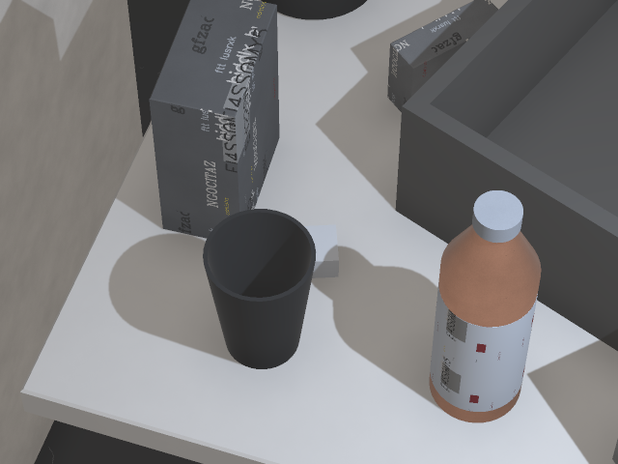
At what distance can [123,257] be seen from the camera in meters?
1.376

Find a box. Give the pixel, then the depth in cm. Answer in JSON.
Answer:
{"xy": [215, 113], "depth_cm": 126.4}

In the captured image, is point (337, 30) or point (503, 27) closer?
point (503, 27)

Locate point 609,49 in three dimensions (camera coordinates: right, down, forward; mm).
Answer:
(234, -142, 1488)

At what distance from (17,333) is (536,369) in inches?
26.77

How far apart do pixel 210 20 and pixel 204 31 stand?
1.0 cm

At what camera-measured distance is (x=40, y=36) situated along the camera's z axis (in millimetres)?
1688

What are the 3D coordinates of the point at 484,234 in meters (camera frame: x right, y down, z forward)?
(0.106, 0.001, 1.151)

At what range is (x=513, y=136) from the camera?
1.437 meters

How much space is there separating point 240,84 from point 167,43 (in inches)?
42.60

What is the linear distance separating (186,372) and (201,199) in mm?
123

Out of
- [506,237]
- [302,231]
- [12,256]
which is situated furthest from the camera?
[12,256]

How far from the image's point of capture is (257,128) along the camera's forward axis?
1.345 metres

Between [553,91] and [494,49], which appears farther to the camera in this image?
[553,91]

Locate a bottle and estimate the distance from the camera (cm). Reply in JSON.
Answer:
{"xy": [484, 312], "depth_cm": 118.7}

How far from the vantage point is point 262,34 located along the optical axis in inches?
51.30

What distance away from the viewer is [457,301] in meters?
1.191

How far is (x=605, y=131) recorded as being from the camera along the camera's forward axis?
144.0cm

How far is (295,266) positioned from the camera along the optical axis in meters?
1.296
